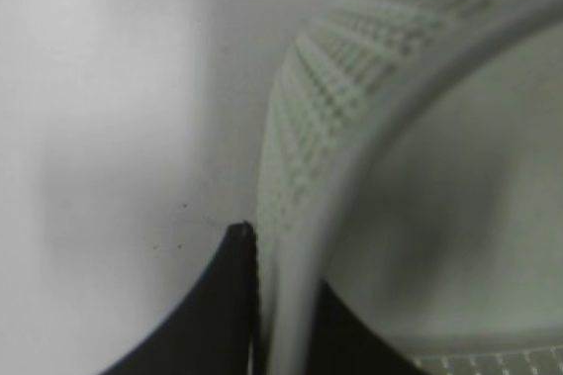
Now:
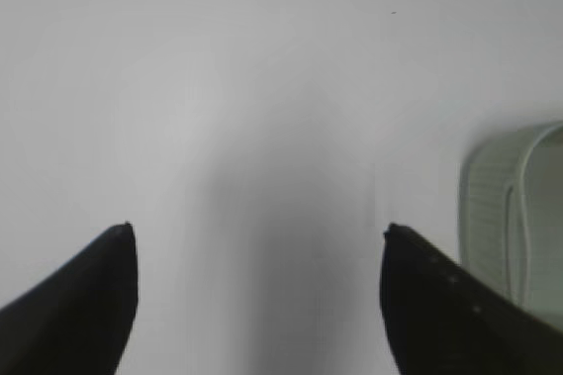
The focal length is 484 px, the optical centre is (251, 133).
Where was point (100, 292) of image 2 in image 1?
on the gripper
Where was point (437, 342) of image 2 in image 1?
on the gripper
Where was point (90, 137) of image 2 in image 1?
out of view
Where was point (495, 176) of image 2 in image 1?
[318, 118]
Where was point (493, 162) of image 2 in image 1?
[320, 79]
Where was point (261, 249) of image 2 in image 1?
out of view
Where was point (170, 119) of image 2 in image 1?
out of view
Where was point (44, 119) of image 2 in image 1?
out of view
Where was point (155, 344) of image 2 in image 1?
out of view
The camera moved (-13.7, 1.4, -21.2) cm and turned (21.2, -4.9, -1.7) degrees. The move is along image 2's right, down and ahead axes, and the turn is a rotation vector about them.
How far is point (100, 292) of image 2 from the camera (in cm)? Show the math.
Match in image 1: it moves with the camera, so can't triangulate
Depth: about 9.5 cm
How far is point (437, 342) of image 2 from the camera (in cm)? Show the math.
Match in image 1: it moves with the camera, so can't triangulate
Depth: about 8.9 cm
